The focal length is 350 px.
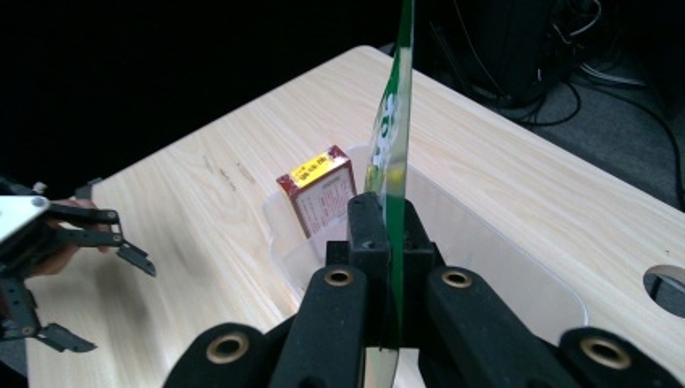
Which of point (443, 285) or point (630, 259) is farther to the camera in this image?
point (630, 259)

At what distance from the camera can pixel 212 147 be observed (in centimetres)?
52.0

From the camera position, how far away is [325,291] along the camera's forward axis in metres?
0.066

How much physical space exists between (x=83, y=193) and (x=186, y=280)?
25.1 centimetres

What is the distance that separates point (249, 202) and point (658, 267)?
1.401 feet

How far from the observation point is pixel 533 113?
1374 millimetres

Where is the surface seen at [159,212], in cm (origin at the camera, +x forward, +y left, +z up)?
(45.4, 23.8, -2.4)

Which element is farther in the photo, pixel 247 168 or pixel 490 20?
pixel 490 20

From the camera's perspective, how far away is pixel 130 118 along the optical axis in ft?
2.290

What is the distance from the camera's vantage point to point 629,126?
1.262m

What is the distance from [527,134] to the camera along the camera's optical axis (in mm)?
439

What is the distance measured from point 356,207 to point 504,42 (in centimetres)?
142.5

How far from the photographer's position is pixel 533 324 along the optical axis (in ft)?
0.918

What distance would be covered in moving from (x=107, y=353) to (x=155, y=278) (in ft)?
0.268

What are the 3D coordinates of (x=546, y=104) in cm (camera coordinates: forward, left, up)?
(140.1, -82.1, 36.0)

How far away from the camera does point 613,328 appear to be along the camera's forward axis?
0.291m

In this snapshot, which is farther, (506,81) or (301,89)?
(506,81)

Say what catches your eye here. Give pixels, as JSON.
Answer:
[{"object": "packet", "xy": [391, 146]}]
